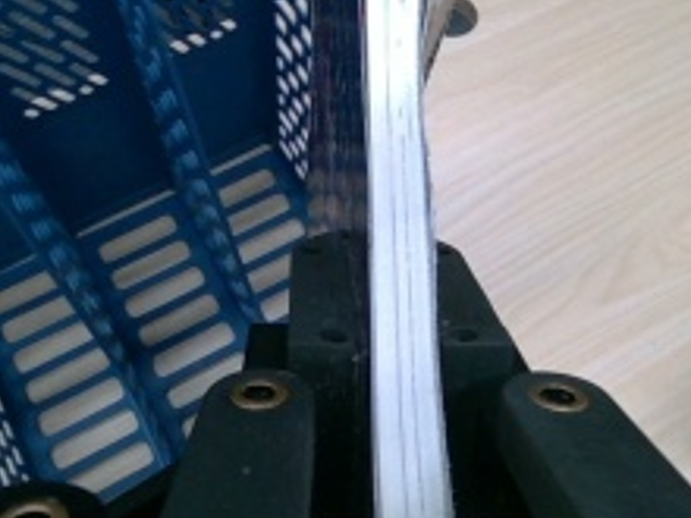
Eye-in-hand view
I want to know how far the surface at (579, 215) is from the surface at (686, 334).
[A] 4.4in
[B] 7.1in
A
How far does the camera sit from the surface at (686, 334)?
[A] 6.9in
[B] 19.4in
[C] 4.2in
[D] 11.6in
B
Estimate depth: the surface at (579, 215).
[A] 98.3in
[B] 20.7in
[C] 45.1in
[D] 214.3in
B
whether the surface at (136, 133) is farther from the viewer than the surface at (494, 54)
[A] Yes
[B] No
B
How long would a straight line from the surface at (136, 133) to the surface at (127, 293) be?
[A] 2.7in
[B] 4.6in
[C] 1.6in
B
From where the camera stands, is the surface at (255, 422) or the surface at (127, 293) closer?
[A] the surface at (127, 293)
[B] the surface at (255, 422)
B
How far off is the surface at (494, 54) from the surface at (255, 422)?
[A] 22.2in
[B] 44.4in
A
